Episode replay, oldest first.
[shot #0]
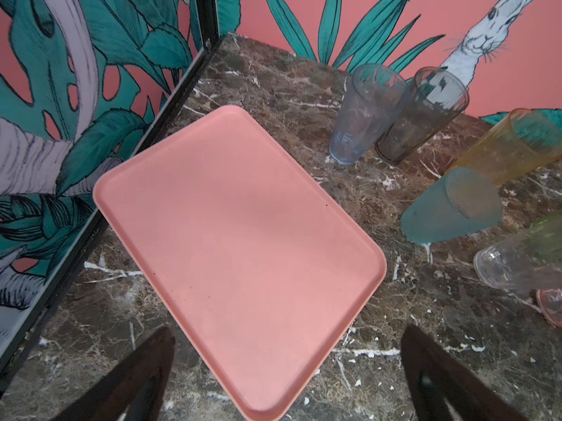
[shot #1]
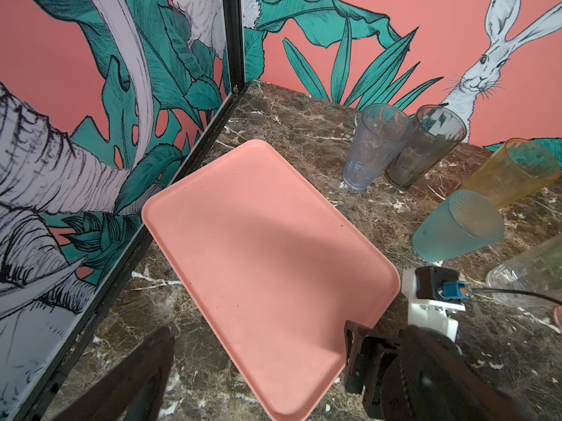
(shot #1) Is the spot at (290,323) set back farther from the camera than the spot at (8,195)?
Yep.
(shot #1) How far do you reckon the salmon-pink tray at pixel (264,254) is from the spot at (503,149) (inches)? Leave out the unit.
16.3
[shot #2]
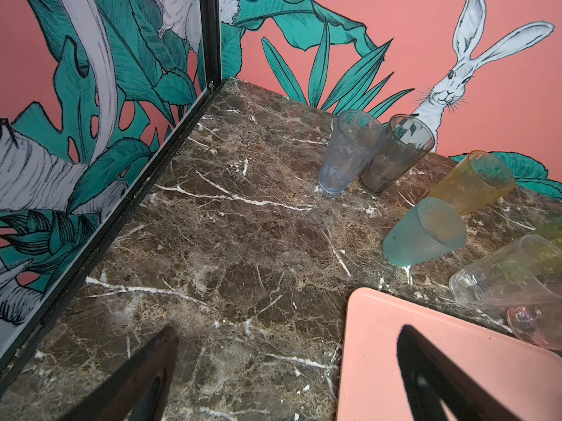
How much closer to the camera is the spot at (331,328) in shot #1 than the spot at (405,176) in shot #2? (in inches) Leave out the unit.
7.7
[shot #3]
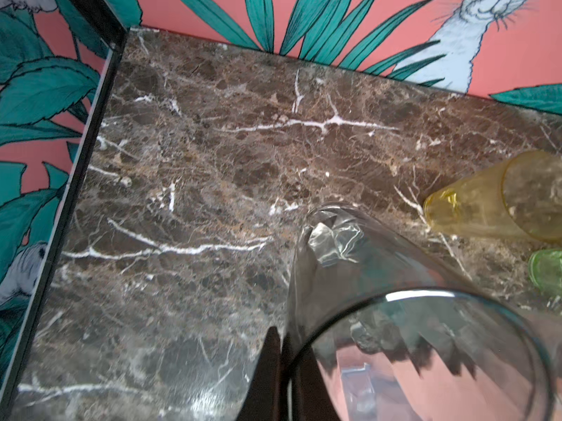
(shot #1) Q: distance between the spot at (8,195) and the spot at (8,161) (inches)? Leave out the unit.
1.3
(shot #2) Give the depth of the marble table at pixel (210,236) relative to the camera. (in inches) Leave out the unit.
15.4
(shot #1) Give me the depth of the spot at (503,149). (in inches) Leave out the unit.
14.4
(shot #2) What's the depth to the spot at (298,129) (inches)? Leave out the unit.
21.8
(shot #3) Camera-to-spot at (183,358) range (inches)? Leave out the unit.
12.8
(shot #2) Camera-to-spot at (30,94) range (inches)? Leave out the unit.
9.6
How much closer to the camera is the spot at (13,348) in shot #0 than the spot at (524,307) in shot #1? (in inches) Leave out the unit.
3.1
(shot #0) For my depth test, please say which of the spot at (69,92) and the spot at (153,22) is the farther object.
spot at (153,22)
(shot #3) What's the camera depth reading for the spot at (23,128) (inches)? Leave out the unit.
12.4
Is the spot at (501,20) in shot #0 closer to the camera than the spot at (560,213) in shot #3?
Nope.
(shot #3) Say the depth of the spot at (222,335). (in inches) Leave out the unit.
13.0
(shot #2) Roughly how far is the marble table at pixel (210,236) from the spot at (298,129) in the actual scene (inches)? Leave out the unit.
12.3
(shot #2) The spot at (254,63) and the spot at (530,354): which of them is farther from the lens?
spot at (254,63)
